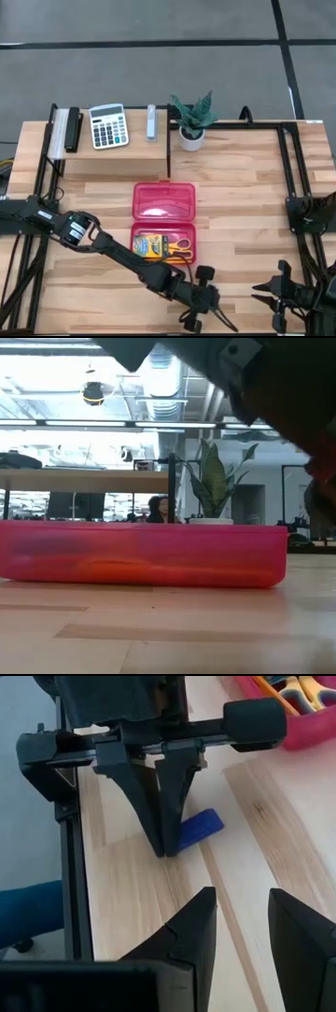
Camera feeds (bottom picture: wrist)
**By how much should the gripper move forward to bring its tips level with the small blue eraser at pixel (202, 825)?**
It's 0.151m.

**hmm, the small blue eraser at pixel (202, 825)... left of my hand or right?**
The answer is left.

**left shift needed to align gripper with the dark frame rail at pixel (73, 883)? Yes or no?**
yes

